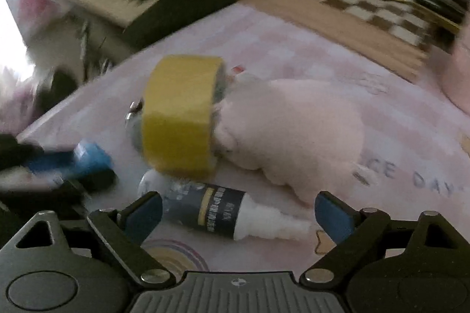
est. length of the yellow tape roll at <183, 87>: 0.08 m
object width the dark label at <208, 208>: 0.03 m
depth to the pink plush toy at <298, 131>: 0.16 m
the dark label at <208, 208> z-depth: 0.17 m
